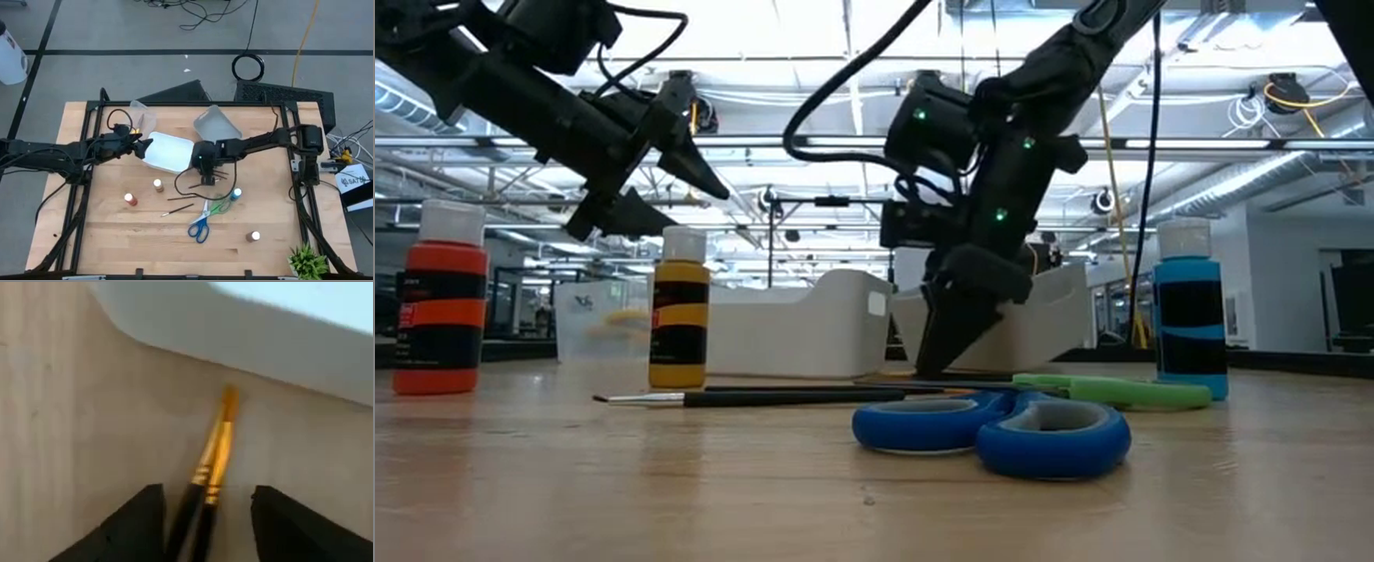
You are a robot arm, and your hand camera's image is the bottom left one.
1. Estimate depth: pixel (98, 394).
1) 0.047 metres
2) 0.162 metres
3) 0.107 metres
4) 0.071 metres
3)
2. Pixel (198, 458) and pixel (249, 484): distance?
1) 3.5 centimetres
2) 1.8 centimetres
2)
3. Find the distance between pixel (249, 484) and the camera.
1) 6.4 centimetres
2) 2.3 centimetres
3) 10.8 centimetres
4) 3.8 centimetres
3)
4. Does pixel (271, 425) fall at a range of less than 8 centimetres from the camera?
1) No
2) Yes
1)
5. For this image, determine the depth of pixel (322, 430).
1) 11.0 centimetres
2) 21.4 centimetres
1)
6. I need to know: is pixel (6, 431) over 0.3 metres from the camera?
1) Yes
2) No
2)
